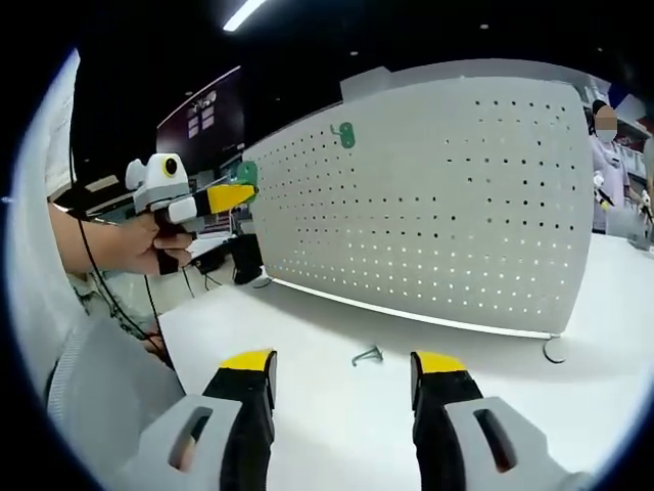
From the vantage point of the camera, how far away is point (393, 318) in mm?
365

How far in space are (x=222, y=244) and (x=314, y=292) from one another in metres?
0.438

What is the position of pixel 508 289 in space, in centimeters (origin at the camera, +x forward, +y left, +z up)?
(23.5, -24.0, -5.4)

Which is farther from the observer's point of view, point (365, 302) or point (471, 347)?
point (365, 302)

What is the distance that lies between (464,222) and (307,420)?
31.7 cm

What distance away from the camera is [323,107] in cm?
330.0

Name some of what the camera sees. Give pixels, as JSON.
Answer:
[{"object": "table", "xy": [572, 400]}]

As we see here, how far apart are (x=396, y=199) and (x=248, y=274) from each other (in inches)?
20.61

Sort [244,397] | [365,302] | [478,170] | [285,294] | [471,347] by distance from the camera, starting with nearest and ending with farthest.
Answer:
[244,397] → [478,170] → [471,347] → [365,302] → [285,294]

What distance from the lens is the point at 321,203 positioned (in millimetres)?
395

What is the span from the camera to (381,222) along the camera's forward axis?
33.1 cm

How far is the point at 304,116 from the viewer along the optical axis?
3.509 meters

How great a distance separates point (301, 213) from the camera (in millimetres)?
434

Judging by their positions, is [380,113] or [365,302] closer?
[380,113]

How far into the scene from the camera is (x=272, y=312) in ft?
1.451

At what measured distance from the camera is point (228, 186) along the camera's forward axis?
18.6cm

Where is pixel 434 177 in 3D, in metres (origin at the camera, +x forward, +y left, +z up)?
(0.256, -0.128, 0.100)

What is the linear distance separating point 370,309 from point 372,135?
1.010 ft
